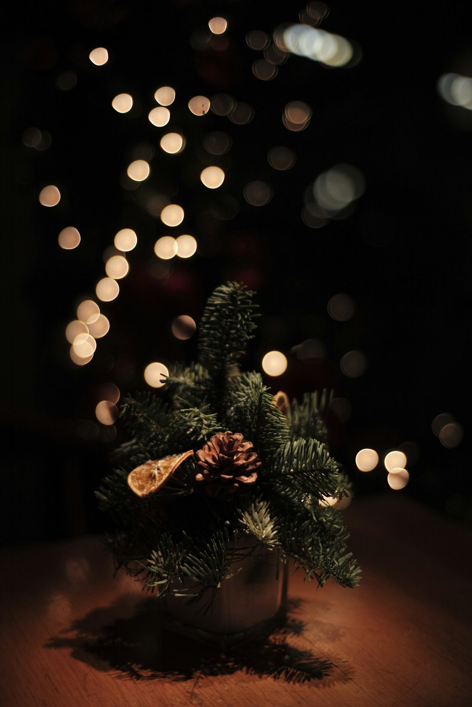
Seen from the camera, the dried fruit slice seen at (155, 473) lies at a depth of 28.2 in.
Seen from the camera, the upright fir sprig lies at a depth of 30.8 in.
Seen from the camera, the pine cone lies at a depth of 28.1 in.
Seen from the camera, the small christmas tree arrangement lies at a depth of 28.1 in.
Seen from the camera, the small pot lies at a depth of 29.5 in.
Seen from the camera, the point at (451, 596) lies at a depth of 33.7 in.
